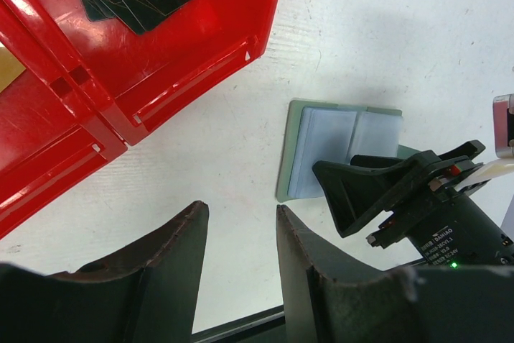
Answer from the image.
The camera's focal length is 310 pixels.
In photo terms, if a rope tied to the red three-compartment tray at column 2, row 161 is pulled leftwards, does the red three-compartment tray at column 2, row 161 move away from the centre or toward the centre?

away from the centre

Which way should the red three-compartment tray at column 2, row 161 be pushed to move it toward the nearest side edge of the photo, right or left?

left

